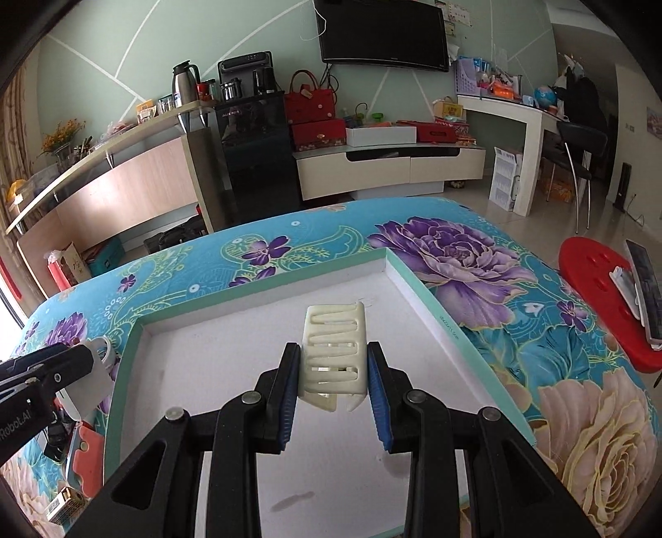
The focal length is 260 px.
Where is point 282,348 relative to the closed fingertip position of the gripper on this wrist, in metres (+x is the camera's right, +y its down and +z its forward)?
(-0.042, 0.019, 0.082)

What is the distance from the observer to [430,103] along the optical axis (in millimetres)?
1402

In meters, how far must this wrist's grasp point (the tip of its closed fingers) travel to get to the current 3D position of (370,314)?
0.11

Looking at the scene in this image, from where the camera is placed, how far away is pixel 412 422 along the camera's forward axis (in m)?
0.07

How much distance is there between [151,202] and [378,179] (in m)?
1.31

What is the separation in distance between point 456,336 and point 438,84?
79.78 inches

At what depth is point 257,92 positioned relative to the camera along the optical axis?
926mm

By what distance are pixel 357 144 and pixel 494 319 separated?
4.208ft

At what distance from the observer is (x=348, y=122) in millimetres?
1301

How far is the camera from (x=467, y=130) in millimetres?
1392

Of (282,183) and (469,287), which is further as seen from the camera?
(282,183)

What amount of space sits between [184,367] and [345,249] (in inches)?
8.97

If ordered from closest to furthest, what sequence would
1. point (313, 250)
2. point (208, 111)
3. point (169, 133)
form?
point (313, 250) → point (208, 111) → point (169, 133)

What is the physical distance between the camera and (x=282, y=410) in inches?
2.90

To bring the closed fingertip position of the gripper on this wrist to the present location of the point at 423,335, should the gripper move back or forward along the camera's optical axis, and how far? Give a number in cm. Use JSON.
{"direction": "forward", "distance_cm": 7.5}

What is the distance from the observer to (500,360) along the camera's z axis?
170mm

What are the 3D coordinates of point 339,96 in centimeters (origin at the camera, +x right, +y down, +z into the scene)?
(5.9, -115.5, 124.2)

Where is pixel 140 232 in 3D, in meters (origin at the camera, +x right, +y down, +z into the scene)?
(-1.284, -0.355, 1.343)

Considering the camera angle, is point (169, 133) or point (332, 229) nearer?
point (332, 229)

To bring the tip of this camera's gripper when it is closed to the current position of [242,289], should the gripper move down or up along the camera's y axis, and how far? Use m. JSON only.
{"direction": "up", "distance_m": 0.031}

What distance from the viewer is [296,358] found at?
0.343ft

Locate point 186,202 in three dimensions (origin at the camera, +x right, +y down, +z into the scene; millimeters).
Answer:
(-816, -469, 1229)

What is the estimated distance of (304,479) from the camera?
0.13m

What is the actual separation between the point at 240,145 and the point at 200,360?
1.10m

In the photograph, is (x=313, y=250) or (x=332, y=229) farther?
(x=332, y=229)

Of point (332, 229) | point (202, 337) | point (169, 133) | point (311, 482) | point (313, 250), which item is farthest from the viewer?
point (169, 133)

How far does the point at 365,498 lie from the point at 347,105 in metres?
1.72
